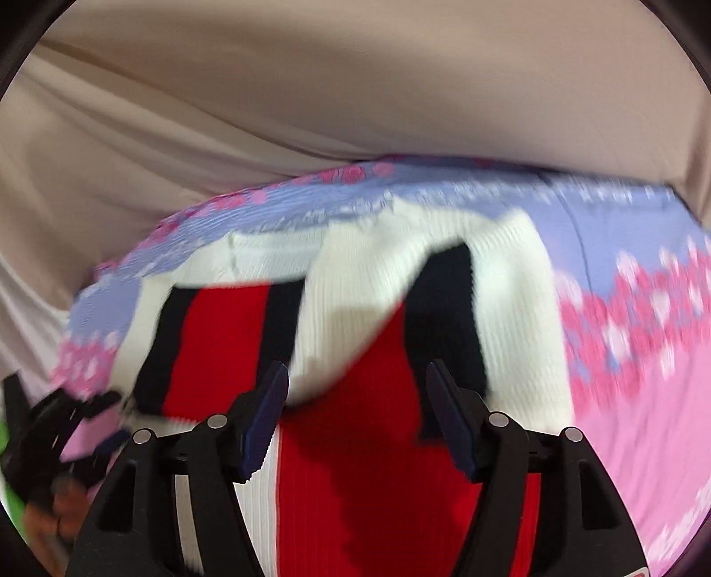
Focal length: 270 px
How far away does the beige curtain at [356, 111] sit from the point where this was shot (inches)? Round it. 9 inches
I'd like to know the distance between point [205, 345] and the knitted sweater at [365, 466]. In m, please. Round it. 0.18 metres
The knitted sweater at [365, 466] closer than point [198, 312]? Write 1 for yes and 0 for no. 1
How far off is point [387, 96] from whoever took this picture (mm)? 202 millimetres
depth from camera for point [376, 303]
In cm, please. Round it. 20 centimetres
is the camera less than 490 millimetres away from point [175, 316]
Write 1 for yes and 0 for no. 1
